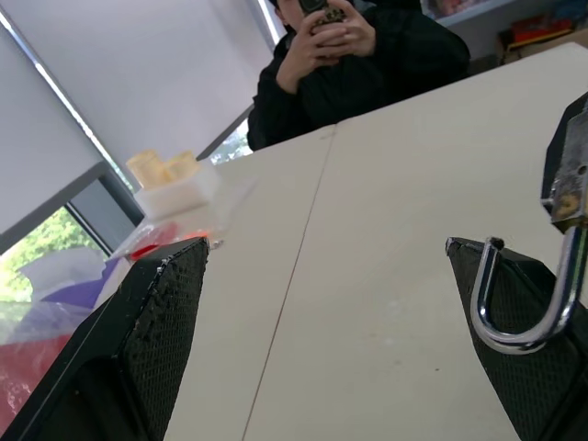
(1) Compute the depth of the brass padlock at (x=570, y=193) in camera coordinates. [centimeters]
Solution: 6.3 centimeters
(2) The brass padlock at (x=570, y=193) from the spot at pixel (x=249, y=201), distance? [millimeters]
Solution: 516 millimeters
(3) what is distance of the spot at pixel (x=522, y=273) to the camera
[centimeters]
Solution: 6.9 centimeters
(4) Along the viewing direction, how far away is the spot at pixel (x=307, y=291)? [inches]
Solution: 13.0 inches
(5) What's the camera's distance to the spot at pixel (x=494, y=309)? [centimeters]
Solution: 7.6 centimeters
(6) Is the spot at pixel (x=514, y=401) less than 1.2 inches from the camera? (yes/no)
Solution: no
